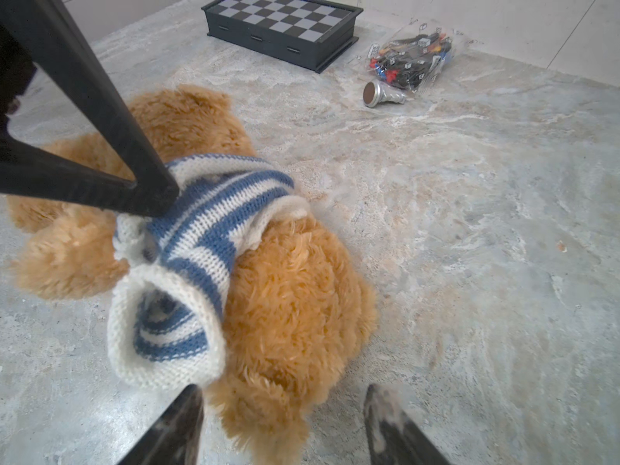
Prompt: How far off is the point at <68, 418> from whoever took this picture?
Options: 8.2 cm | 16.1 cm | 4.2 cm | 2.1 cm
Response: 16.1 cm

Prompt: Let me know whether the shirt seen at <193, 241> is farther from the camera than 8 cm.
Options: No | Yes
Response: Yes

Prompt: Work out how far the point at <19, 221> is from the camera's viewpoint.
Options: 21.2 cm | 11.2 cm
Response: 11.2 cm

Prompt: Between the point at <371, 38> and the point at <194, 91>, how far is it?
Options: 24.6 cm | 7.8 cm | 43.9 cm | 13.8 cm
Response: 43.9 cm

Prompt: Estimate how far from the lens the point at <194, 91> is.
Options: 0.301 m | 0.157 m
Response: 0.157 m

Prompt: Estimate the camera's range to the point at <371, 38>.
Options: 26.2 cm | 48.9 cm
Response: 48.9 cm

